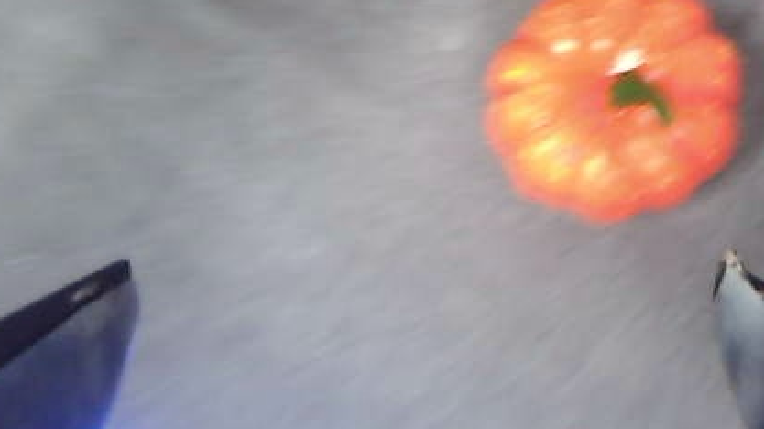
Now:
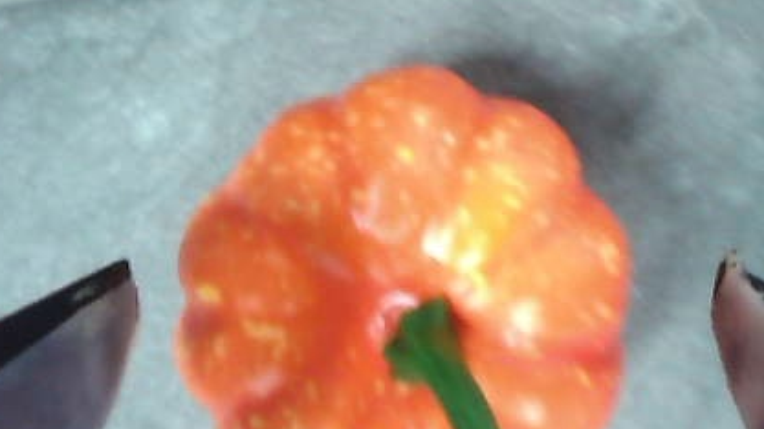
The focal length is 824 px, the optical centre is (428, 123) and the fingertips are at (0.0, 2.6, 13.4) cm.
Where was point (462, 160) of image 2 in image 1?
[642, 7]
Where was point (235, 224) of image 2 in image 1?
[522, 44]
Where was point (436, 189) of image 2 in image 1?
[629, 21]
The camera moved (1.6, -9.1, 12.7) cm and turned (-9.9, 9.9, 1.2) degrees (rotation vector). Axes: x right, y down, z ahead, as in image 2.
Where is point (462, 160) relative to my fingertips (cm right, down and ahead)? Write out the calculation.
Same point in image 1: (642, 7)
Lens distortion: small
Without the rotation = (642, 7) rotated by (9.9, -9.9, -1.2) degrees = (496, -141)
Parallax in y = -141 − 160 = -301 px
Pixels from centre = -141 − 123 = -264 px
Depth = (focal length × move down − pixels from centre × move ahead) / parallax = (824 × (-9.1) − (-264) × 12.7) / (-301) = (-7498.4 − (-3352.8)) / (-301) = -4145.6 / (-301) = 13.8 cm
Right of the camera = (x − centre x) × depth / focal length = (462 − 428) × 13.8 / 824 = 0.6 cm
Down from the camera = (y − centre y) × depth / focal length = (160 − 123) × 13.8 / 824 = 0.6 cm
Offset = (right, down, depth) − fingertips = (0.6, 0.6, 13.8) − (0.0, 2.6, 13.4) = (0.6, -2.0, 0.4) cm
Would the fingertips close on that exact spot? maybe
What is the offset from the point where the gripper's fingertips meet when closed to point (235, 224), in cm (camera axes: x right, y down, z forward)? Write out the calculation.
Same point in image 1: (522, 44)
Lens distortion: small
Without the rotation = (522, 44) rotated by (9.9, -9.9, -1.2) degrees = (376, -104)
Parallax in y = -104 − 224 = -328 px
Pixels from centre = -104 − 123 = -227 px
Depth = (focal length × move down − pixels from centre × move ahead) / parallax = (824 × (-9.1) − (-227) × 12.7) / (-328) = (-7498.4 − (-2882.9)) / (-328) = -4615.5 / (-328) = 14.1 cm
Right of the camera = (x − centre x) × depth / focal length = (235 − 428) × 14.1 / 824 = -3.3 cm
Down from the camera = (y − centre y) × depth / focal length = (224 − 123) × 14.1 / 824 = 1.7 cm
Offset = (right, down, depth) − fingertips = (-3.3, 1.7, 14.1) − (0.0, 2.6, 13.4) = (-3.3, -0.9, 0.7) cm
Would the fingertips close on that exact spot? maybe
